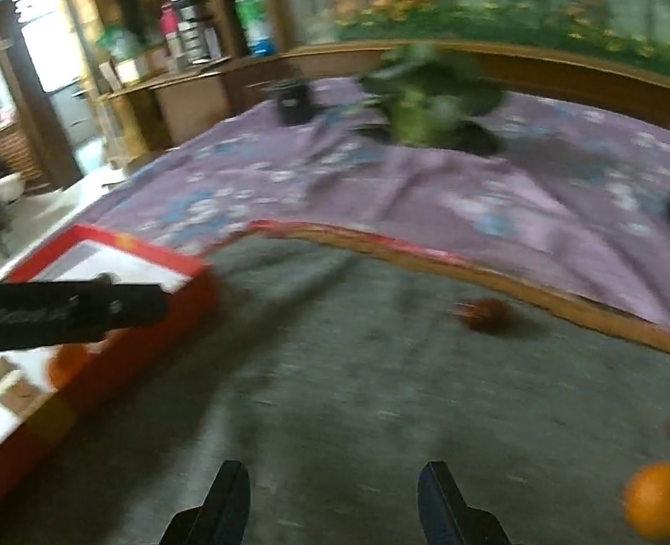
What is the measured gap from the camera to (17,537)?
158mm

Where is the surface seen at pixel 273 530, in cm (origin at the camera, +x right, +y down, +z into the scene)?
(-2.6, 10.6, 15.7)

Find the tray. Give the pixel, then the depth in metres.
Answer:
(189,309), 0.262 metres

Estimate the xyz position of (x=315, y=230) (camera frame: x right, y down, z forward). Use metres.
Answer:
(-0.014, -0.032, 0.323)

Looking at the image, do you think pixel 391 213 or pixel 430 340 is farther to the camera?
pixel 391 213

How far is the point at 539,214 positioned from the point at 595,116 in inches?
13.52

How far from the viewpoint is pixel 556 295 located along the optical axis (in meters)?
0.235

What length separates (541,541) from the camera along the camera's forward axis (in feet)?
0.440

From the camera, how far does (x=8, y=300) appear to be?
3.65 inches

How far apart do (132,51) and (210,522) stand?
2218 millimetres

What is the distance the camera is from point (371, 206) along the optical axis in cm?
36.1

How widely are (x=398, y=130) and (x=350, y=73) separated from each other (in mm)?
1082

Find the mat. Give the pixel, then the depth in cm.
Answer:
(338, 399), 20.8 cm

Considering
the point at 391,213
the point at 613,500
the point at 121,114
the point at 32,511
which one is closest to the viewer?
the point at 613,500

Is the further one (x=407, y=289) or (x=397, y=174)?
(x=397, y=174)

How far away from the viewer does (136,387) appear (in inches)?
9.16

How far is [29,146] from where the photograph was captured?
3.096 m

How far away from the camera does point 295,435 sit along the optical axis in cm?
19.5

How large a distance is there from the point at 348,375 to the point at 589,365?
0.128 metres
